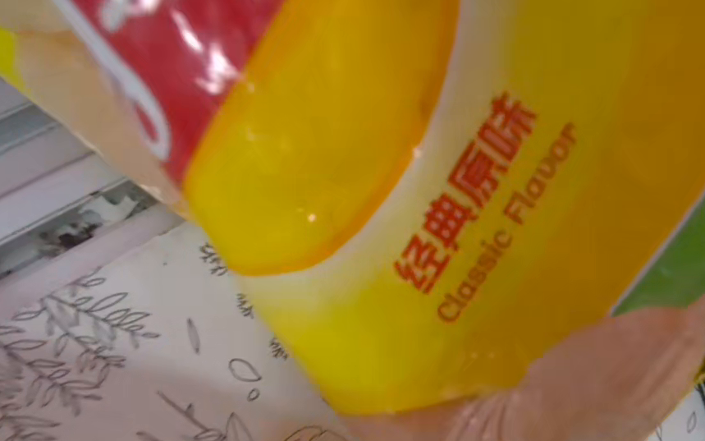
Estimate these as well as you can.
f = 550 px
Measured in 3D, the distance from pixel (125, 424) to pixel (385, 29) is 0.114 m.
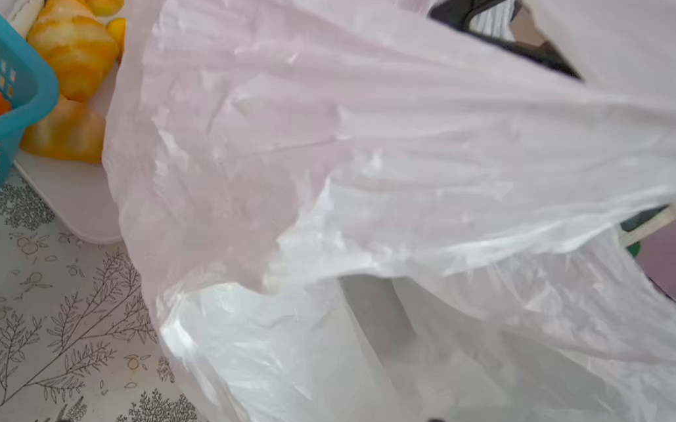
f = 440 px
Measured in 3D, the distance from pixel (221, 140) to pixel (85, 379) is 0.258 m.
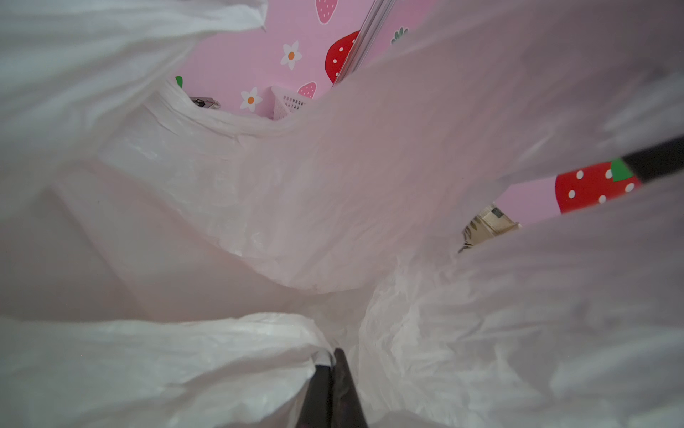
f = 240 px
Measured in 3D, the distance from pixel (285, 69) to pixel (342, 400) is 0.725 m.
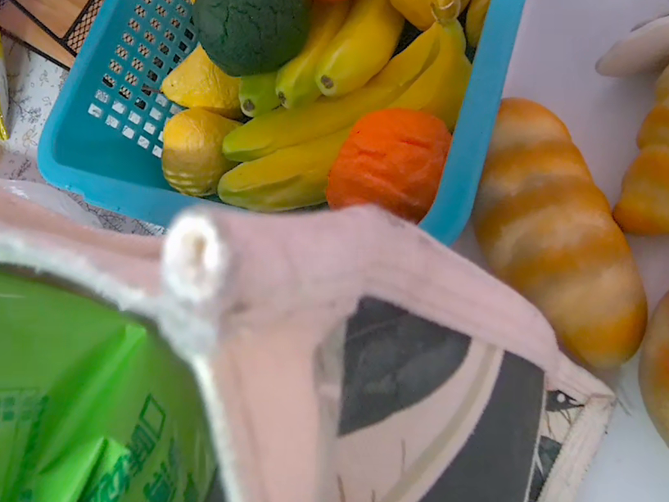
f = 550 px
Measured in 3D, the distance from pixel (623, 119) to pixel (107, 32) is 0.306 m.
